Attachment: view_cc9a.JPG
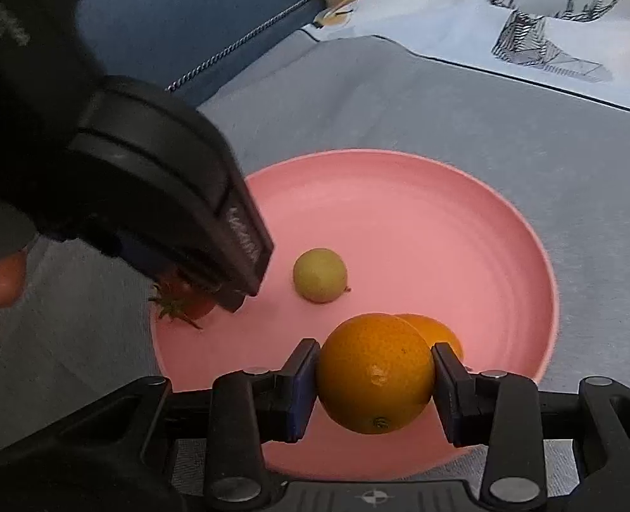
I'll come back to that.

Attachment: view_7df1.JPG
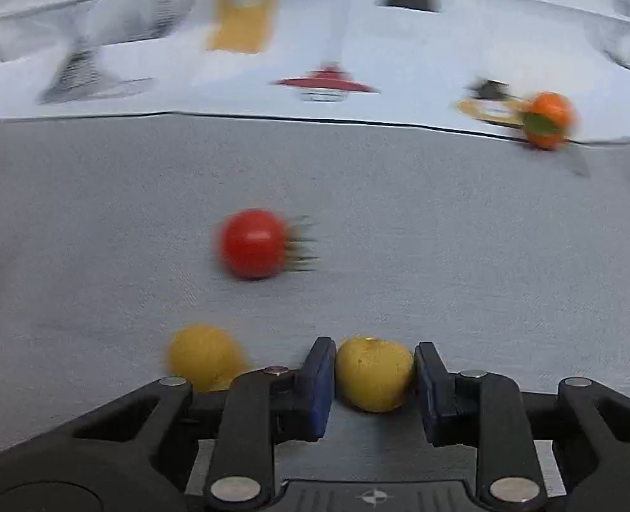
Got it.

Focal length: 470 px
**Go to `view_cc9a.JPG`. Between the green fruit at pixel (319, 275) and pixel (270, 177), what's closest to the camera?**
The green fruit at pixel (319, 275)

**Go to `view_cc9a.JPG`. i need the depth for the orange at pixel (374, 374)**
114 mm

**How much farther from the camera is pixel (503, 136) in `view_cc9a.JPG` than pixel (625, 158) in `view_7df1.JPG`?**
47 mm

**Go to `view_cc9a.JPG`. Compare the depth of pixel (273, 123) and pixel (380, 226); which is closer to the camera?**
Pixel (380, 226)

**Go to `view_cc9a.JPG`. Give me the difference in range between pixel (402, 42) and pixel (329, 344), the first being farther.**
305 mm

